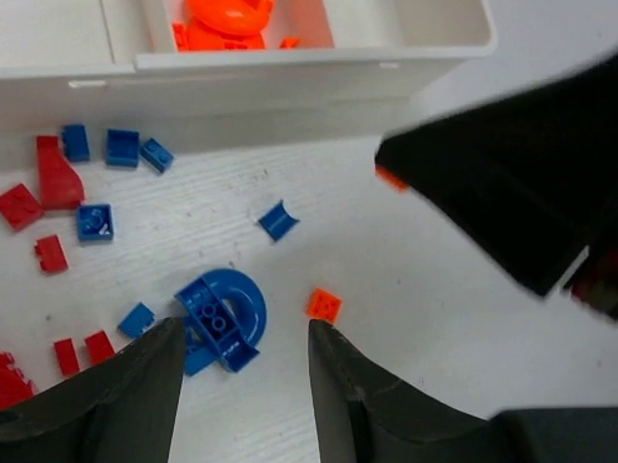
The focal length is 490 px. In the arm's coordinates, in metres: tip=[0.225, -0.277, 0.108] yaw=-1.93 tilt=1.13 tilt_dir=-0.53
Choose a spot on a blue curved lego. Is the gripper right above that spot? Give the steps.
Blue curved lego: pixel (223, 334)
Where the gripper would land: (195, 349)
Error right in the picture ≈ 0.011 m
Error up in the picture ≈ 0.007 m
Picture right, in the arm's axes = (cos(yaw), sin(yaw)) = (cos(-1.93), sin(-1.93)) = (-0.352, -0.936)
Picture up, in the arm's axes = (-sin(yaw), cos(yaw)) = (0.936, -0.352)
Move = error right × picture right + error up × picture up = 0.011 × (-0.352, -0.936) + 0.007 × (0.936, -0.352) = (0.003, -0.013) m
New position = tip + move = (0.225, -0.277) + (0.003, -0.013) = (0.228, -0.290) m
Length of the move = √(0.003² + (-0.013)²) = 0.013 m
Lined up (within 0.02 m)? 0.013 < 0.02, so yes
